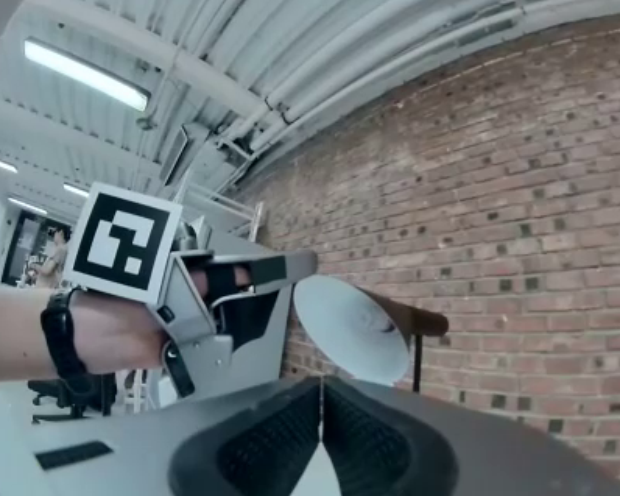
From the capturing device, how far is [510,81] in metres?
0.696

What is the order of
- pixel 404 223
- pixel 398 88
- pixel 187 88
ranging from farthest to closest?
pixel 187 88 → pixel 398 88 → pixel 404 223

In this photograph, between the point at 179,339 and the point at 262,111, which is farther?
the point at 262,111

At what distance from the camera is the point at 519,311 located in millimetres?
529

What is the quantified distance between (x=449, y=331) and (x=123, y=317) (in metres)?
0.821

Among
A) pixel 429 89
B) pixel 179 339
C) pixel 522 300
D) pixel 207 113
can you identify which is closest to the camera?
pixel 179 339

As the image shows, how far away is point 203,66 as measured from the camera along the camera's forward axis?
4.714 ft

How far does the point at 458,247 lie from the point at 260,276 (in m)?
0.782

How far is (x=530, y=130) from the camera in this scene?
2.005 ft

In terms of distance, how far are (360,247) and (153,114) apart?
6.765ft

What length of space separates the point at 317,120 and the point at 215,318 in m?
1.759

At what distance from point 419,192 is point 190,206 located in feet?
4.930

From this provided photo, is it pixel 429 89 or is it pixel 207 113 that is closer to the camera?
pixel 429 89

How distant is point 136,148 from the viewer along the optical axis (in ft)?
8.421

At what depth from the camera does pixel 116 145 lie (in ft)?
8.149

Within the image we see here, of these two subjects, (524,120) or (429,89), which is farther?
(429,89)

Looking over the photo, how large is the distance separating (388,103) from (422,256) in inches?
37.99

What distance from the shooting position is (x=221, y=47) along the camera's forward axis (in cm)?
139.1

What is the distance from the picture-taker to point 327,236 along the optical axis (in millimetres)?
1242

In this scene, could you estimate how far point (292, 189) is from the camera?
167.9cm

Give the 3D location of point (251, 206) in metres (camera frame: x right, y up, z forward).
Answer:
(-0.535, 0.378, 2.117)

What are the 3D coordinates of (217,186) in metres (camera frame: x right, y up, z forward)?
(-1.085, 0.720, 2.633)

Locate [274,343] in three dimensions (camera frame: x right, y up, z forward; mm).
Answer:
(-176, -470, 1104)
